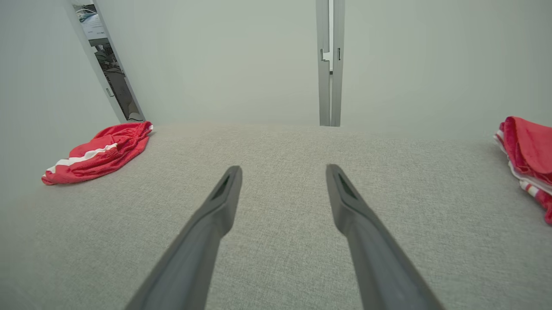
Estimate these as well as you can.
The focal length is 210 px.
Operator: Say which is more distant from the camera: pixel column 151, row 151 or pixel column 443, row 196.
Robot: Pixel column 151, row 151.
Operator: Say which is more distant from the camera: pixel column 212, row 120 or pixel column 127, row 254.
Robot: Pixel column 212, row 120.
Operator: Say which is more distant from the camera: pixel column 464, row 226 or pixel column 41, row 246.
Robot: Pixel column 41, row 246.
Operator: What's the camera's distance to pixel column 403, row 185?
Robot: Around 10.9 inches.
